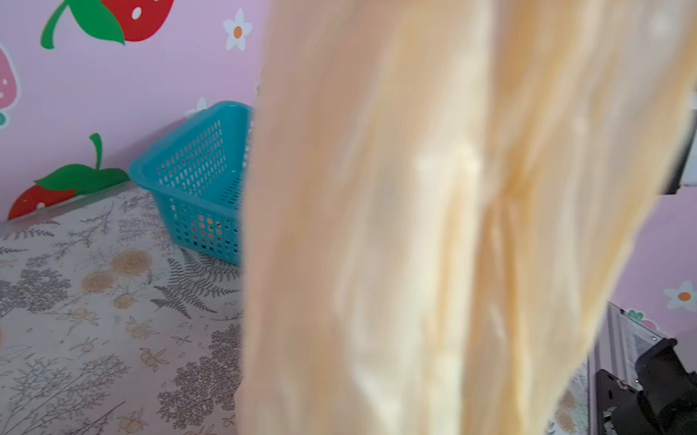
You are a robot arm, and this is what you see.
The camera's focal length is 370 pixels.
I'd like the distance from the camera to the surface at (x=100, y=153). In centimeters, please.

Close to 55.1 cm.

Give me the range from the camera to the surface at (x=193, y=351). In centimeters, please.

Looks like 40.7 cm.

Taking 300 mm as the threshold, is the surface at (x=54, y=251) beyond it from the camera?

yes

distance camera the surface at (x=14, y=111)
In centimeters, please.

I'd estimate 44.6 cm.

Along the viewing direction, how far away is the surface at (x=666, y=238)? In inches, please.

23.9 in.

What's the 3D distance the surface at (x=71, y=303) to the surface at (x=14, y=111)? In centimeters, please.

Around 21.2 cm.

